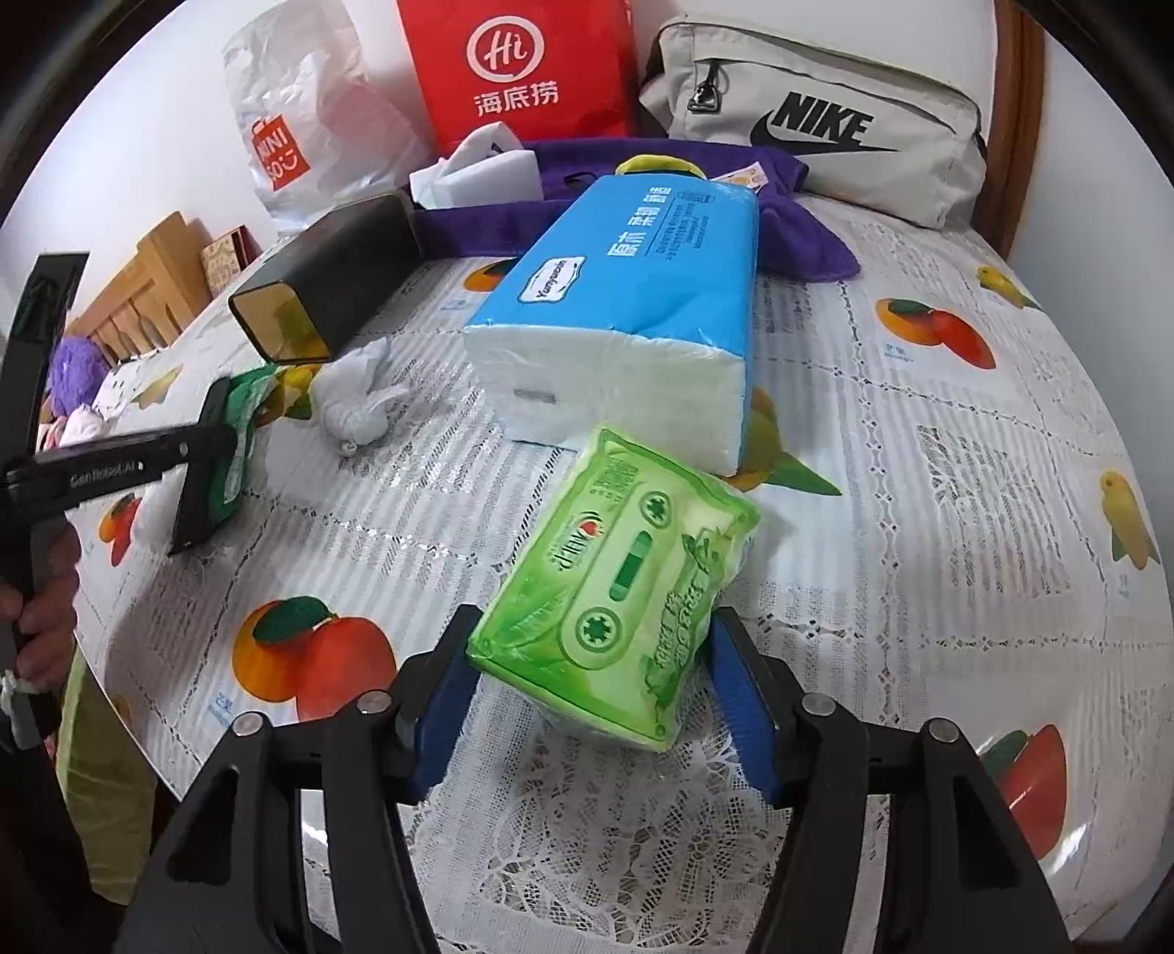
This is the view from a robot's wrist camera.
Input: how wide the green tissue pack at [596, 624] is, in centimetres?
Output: Approximately 4.8 cm.
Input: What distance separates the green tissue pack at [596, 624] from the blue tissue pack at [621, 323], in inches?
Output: Estimated: 3.1 in.
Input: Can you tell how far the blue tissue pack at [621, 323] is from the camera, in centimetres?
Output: The blue tissue pack at [621, 323] sits about 11.8 cm away.
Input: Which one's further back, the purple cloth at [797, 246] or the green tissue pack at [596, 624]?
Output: I think the purple cloth.
